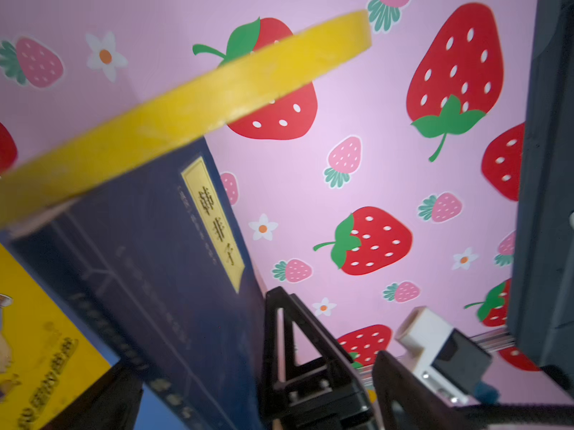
what's the real distance point (211, 45) to point (469, 209)
In mm, please. Tell me briefly.
Around 603 mm, point to point.
What's the depth to point (469, 209)? In mm, please. Tell me briefly.
Depth: 577 mm.
Tell me if point (544, 206) is beyond 300 mm from the camera. (Y/N)
Y
Need the farther of point (385, 184) and point (36, 189) from the camera. Answer in a sentence.
The farther one is point (385, 184).
What is the depth value of point (78, 95)? In mm, please. Answer in a sentence.
Its depth is about 375 mm.
